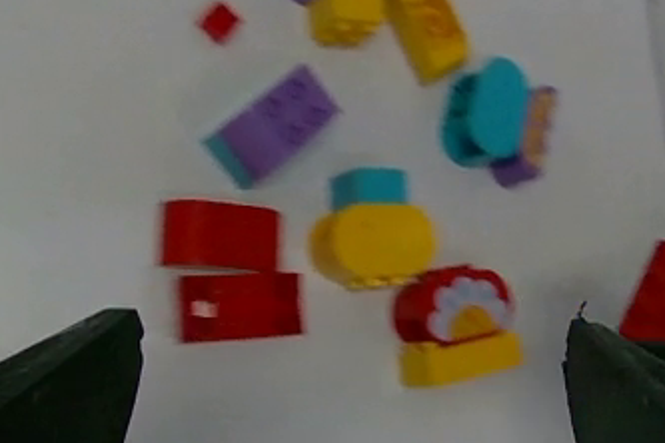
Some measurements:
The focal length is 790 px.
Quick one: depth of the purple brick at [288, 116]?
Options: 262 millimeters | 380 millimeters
380 millimeters
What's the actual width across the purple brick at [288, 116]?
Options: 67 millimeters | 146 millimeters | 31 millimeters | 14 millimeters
31 millimeters
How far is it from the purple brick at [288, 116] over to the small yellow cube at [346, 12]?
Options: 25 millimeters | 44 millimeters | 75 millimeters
75 millimeters
